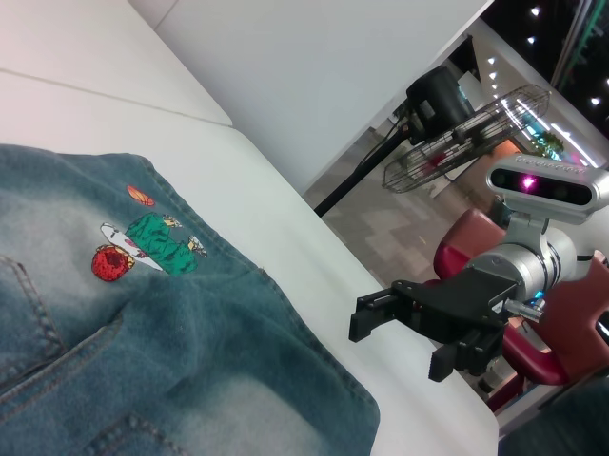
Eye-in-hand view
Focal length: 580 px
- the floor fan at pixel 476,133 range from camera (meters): 1.72
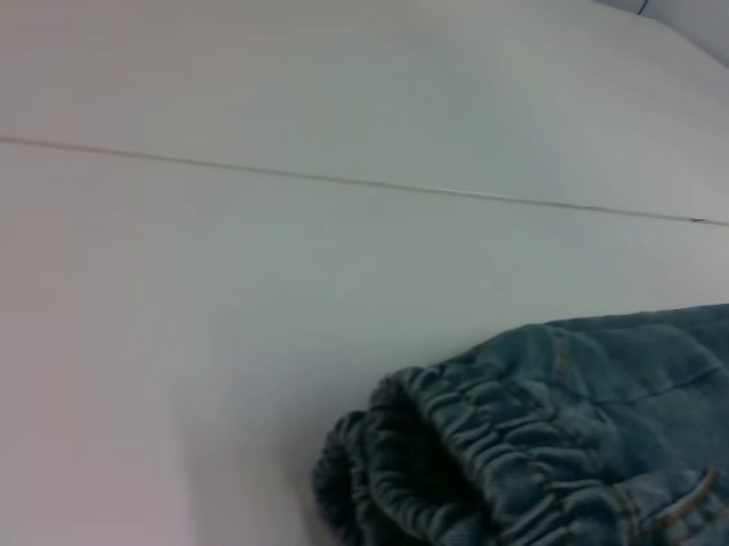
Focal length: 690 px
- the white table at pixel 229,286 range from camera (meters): 0.30
